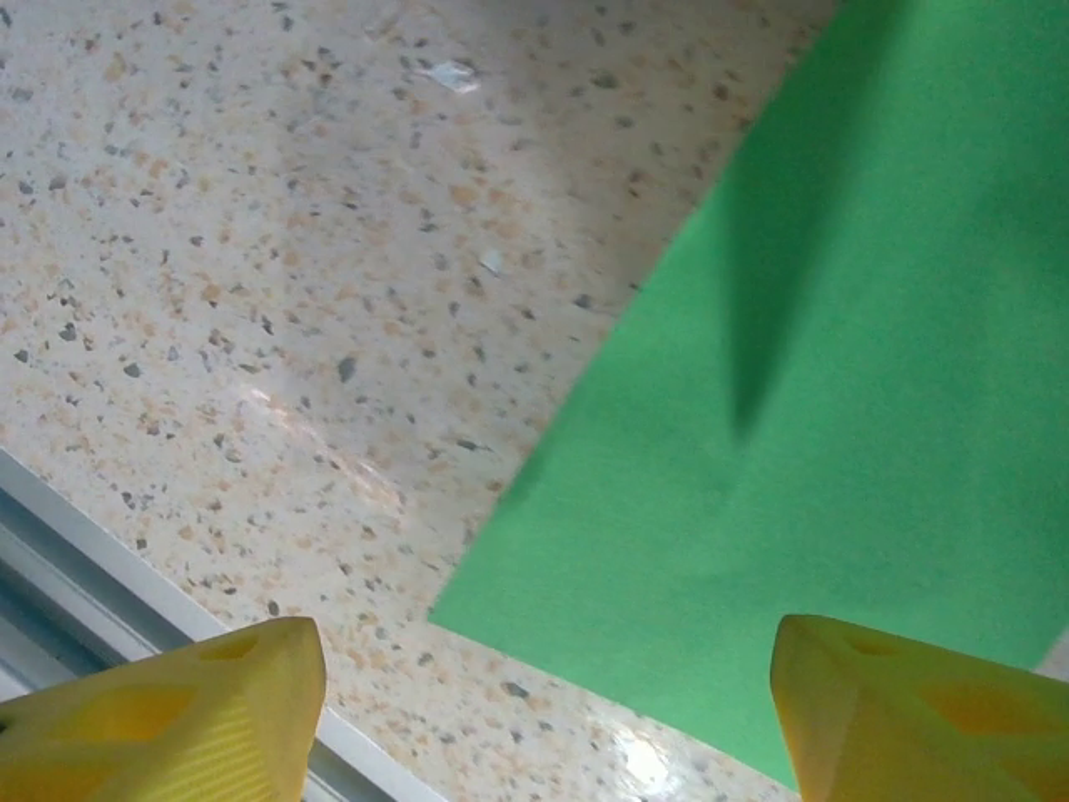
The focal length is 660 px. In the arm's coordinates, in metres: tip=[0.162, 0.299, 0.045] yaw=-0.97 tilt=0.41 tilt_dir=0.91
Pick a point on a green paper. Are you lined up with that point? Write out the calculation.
Green paper: pixel (819, 425)
Going straight down, the gripper lands at: (569, 574)
Offset right in the image ≈ 0.045 m
Offset up in the image ≈ 0.029 m
Image right, in the arm's axes = (cos(yaw), sin(yaw)) = (cos(-0.97), sin(-0.97)) = (0.565, -0.825)
Image up, in the arm's axes = (-sin(yaw), cos(yaw)) = (0.825, 0.565)
Move = offset right × image right + offset up × image up = 0.045 × (0.565, -0.825) + 0.029 × (0.825, 0.565) = (0.049, -0.021) m
Goal = tip + move = (0.162, 0.299) + (0.049, -0.021) = (0.211, 0.278) m
Length of the move = √(0.049² + (-0.021)²) = 0.053 m
Lined up (within 0.02 m)? 0.053 ≥ 0.02, so no
